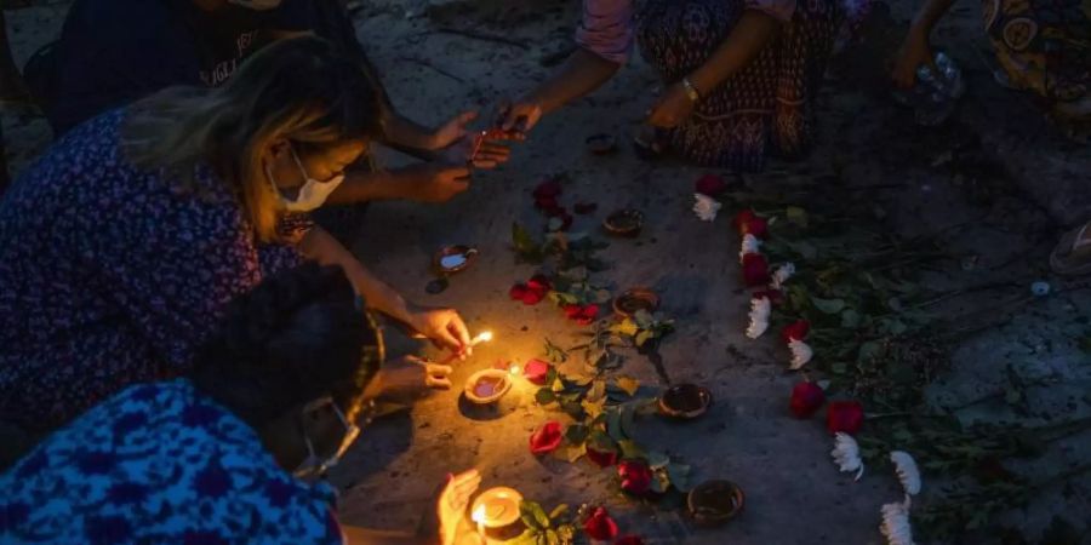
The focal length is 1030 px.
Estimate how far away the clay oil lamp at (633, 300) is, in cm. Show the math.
Edge pixels: (613, 307), (658, 297)
Actual span ≈ 18.1 cm
Span in pixels = √((658 - 613)² + (307 - 297)²) = 46 px
Depth = focal length × actual span / span in pixels = 1030 × 18.1 / 46 = 405.3 cm
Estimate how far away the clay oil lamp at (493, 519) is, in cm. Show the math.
Edge pixels: (496, 486), (496, 544)
Actual span ≈ 18.0 cm
Span in pixels = 544 - 486 = 58 px
Depth = focal length × actual span / span in pixels = 1030 × 18.0 / 58 = 319.7 cm
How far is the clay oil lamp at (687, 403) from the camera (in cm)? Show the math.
Edge pixels: (657, 401), (711, 400)
Actual span ≈ 18.1 cm
Span in pixels = √((711 - 657)² + (401 - 400)²) = 54 px
Depth = focal length × actual span / span in pixels = 1030 × 18.1 / 54 = 345.2 cm
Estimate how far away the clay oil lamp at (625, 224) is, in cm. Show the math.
Edge pixels: (602, 222), (642, 222)
Actual span ≈ 17.2 cm
Span in pixels = 642 - 602 = 40 px
Depth = focal length × actual span / span in pixels = 1030 × 17.2 / 40 = 442.9 cm
